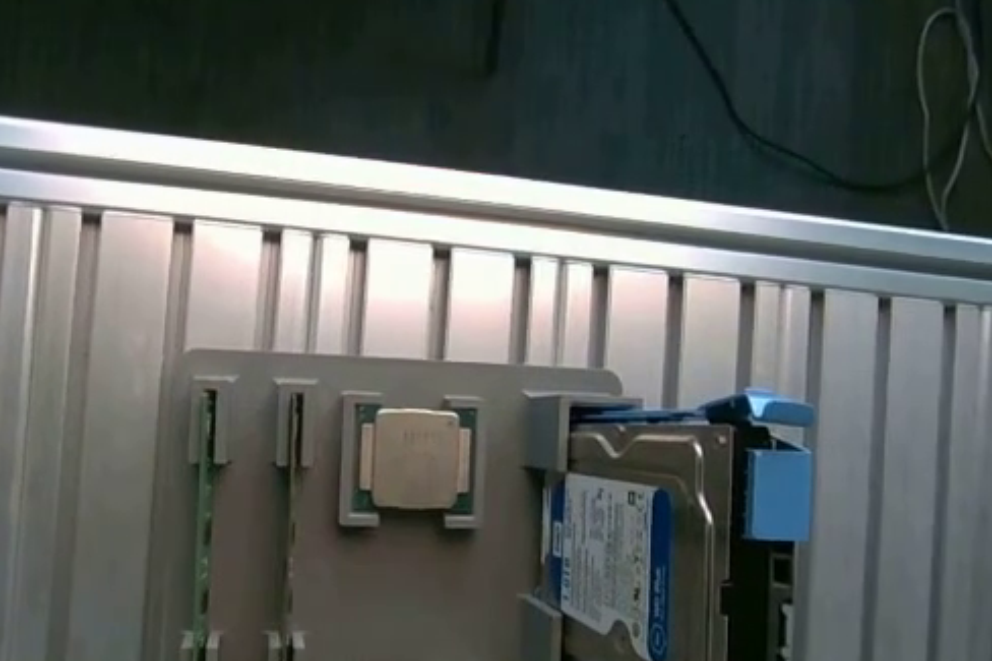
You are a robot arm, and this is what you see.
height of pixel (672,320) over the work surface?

0.0 centimetres.

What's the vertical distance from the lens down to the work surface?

36.7 centimetres.

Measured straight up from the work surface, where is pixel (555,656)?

4.4 centimetres.

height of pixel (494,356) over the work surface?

0.0 centimetres.

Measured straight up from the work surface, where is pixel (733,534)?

15.6 centimetres.

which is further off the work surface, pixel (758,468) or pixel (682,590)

Pixel (758,468).

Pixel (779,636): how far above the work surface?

15.6 centimetres.

